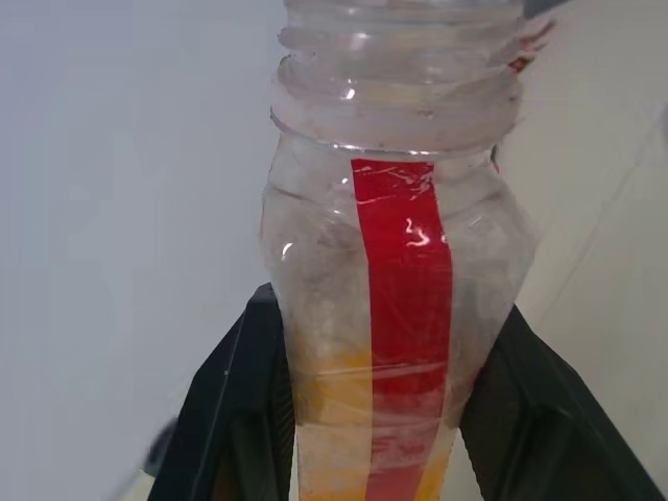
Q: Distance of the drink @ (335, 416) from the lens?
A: 7.1 centimeters
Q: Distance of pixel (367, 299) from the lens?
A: 6.1 centimeters
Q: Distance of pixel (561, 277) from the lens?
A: 29.1 centimeters
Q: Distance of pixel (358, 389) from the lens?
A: 6.7 centimeters
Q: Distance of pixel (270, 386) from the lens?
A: 6.1 centimeters
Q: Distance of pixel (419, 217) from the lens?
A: 6.2 centimeters
